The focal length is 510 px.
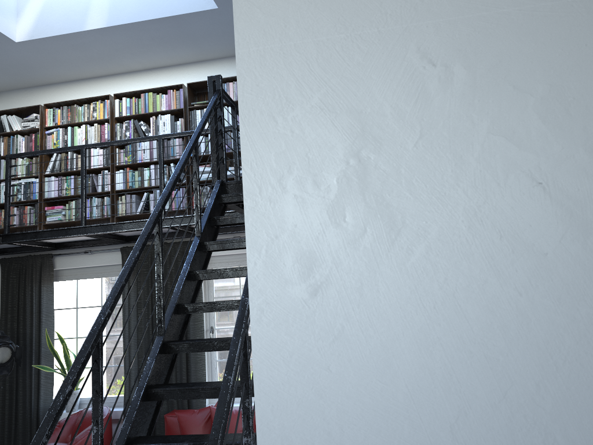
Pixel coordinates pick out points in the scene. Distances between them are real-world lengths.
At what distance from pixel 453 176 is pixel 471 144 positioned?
0.21 ft

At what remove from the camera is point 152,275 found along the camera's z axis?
5.72 meters

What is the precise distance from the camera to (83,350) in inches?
71.6

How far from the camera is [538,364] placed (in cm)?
80

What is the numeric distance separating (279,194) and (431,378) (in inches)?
15.6

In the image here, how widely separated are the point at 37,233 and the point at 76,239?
0.69m

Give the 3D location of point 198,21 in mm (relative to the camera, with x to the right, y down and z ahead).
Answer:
(-999, -1849, 5251)

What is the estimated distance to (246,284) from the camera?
1957mm

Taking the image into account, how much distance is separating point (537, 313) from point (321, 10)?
2.12 feet

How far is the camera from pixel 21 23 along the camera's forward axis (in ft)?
17.8

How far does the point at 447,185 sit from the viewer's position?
869 mm

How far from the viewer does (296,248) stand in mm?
897

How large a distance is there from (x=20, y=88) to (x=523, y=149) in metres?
7.01

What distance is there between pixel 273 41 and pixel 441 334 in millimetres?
604

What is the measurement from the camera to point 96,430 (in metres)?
1.84

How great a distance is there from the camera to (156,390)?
7.28 ft

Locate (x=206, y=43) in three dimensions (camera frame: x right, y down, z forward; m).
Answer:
(-1.00, -1.76, 5.72)

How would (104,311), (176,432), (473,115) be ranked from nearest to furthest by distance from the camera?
1. (473,115)
2. (104,311)
3. (176,432)

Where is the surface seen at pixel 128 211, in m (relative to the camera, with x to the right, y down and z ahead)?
(-1.87, 0.11, 5.71)

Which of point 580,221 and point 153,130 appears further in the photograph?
point 153,130

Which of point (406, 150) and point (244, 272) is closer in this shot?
point (406, 150)

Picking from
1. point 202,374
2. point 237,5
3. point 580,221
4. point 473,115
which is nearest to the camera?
point 580,221

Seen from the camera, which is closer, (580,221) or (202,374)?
(580,221)
